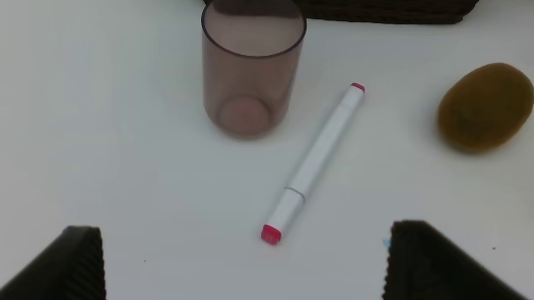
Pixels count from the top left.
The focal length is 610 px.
Query: For a 11 centimetres opening, is the kiwi near x=486, y=106 narrow enough? Yes or no?
Result: Yes
